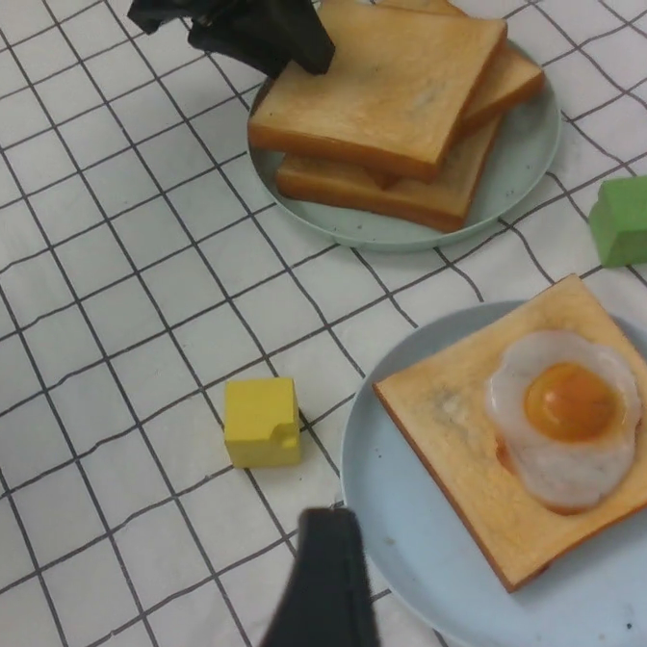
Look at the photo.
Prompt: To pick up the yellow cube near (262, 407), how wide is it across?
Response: 3.7 centimetres.

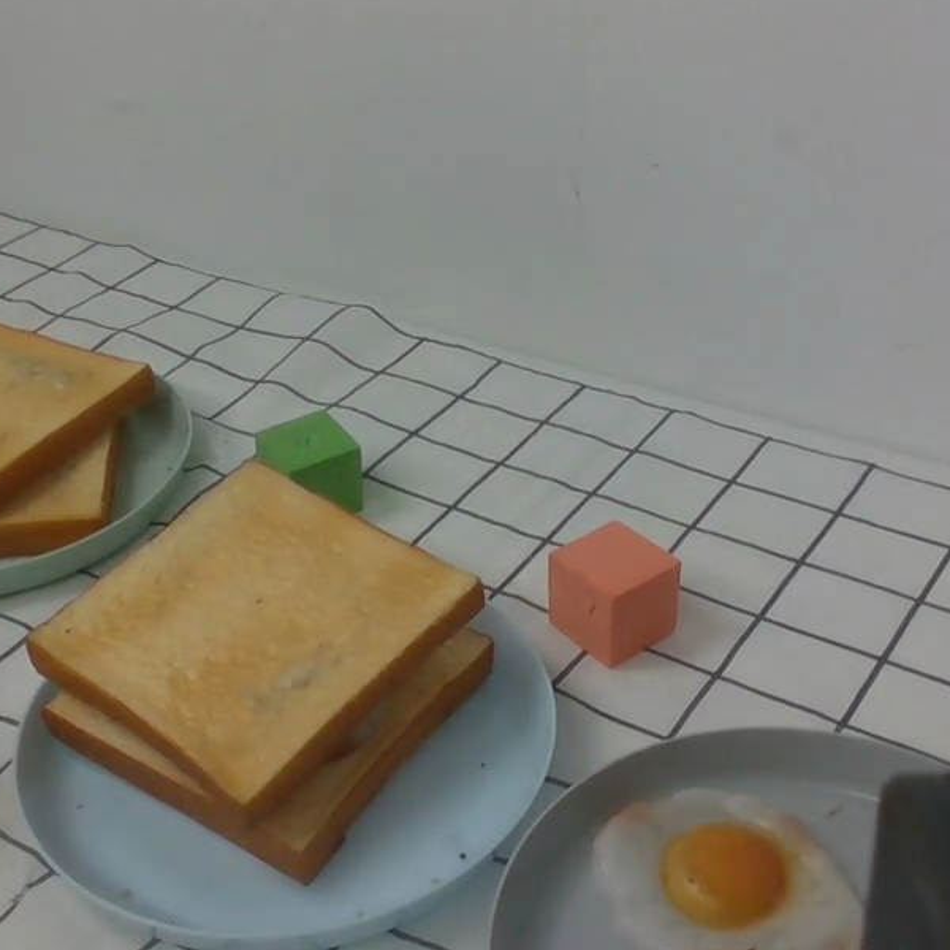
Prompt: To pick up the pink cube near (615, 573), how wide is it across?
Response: 5.3 centimetres.

